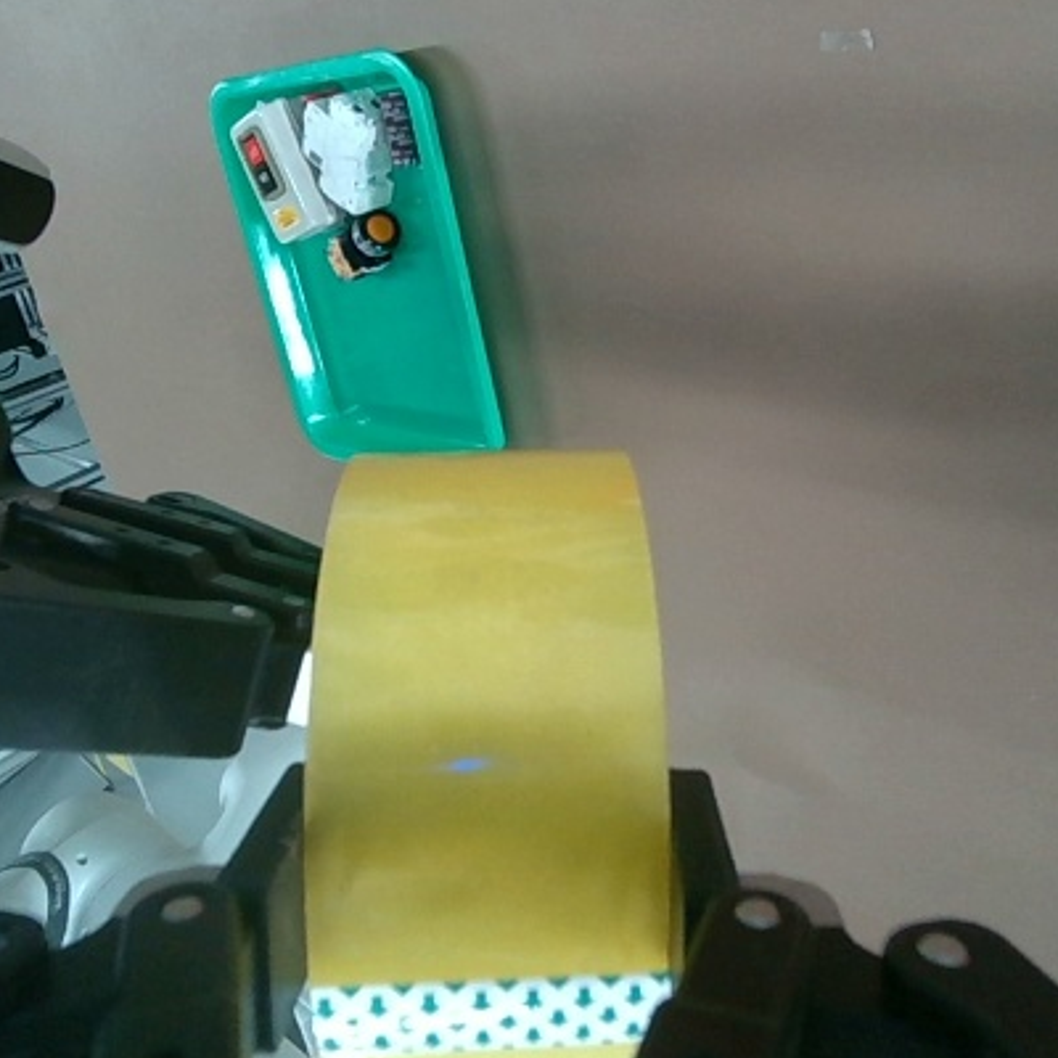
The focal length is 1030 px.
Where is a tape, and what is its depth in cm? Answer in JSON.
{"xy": [488, 845], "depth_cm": 14.1}
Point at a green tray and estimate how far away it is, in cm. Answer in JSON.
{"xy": [382, 353], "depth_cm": 87.2}
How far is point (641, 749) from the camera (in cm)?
14.4
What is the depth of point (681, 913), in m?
0.125
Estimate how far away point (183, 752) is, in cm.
18.1
